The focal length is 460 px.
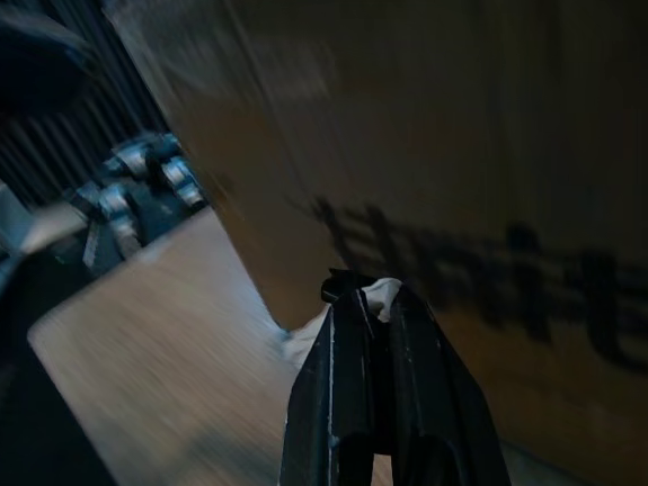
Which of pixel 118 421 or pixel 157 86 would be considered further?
pixel 118 421

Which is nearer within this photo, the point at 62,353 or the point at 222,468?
the point at 222,468

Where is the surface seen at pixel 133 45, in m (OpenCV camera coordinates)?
(-0.089, -0.093, 0.213)

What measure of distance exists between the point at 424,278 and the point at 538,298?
4.1 cm

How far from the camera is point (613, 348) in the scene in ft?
0.397

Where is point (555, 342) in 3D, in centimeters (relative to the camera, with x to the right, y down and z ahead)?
(6.9, 3.0, 13.5)

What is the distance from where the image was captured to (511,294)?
0.134 metres

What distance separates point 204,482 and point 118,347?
7.17 inches

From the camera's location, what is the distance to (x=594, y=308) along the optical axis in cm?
11.7

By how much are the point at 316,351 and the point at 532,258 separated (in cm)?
7.0

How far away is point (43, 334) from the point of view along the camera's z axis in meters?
0.458

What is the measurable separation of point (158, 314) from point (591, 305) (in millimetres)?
367

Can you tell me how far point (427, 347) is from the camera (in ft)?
0.260

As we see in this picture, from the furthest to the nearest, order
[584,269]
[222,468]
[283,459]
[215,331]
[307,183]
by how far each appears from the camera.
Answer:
[215,331] > [222,468] > [307,183] > [584,269] > [283,459]

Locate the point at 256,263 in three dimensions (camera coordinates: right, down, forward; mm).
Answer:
(-42, 13, 289)

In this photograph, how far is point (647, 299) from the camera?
0.105 meters

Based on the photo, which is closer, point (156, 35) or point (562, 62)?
point (562, 62)

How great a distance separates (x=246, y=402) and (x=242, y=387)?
1.4 centimetres

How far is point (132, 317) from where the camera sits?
16.49 inches

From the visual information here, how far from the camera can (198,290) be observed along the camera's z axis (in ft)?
1.375

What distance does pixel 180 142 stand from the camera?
248 millimetres

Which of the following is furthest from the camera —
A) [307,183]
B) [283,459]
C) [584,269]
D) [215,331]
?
[215,331]

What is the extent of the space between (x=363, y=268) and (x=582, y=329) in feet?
0.274
